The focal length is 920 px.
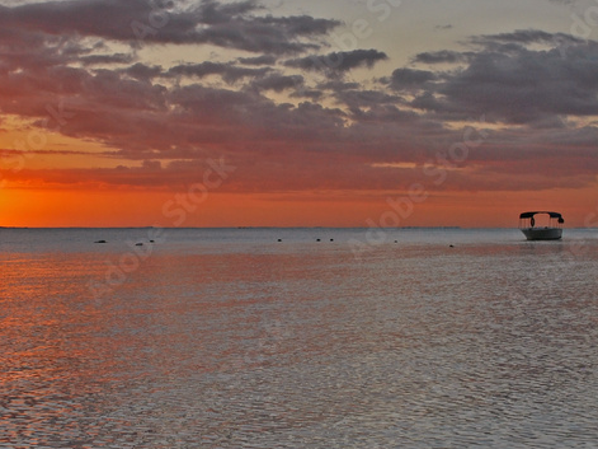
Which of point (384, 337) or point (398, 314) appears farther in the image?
point (398, 314)

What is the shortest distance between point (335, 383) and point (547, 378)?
5225 millimetres

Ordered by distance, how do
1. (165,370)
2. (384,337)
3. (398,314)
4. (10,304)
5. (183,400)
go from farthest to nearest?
1. (10,304)
2. (398,314)
3. (384,337)
4. (165,370)
5. (183,400)

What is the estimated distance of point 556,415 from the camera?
18106 mm

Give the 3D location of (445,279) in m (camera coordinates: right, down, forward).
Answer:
(10.57, 3.98, 66.95)

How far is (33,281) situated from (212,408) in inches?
1977

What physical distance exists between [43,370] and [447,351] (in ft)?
38.5

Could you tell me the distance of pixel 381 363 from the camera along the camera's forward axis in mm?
25529

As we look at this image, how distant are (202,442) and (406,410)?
15.4ft

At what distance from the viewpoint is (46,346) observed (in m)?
29.8

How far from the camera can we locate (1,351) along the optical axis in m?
28.5

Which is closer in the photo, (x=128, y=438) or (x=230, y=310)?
(x=128, y=438)

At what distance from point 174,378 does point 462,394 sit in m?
7.27

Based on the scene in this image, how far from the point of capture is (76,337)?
32.3 m

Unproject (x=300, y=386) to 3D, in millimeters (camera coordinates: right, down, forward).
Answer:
(26, 3833, 21836)

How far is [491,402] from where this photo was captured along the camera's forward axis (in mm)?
19443

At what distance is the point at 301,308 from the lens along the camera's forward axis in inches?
1689

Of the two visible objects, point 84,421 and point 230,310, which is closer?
point 84,421

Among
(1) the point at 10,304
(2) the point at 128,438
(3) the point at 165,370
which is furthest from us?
(1) the point at 10,304

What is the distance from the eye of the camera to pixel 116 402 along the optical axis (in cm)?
1995

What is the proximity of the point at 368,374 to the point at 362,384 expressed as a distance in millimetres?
1545

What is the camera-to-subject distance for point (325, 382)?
22397mm

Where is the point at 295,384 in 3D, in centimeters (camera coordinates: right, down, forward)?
(-10, 384, 2202)
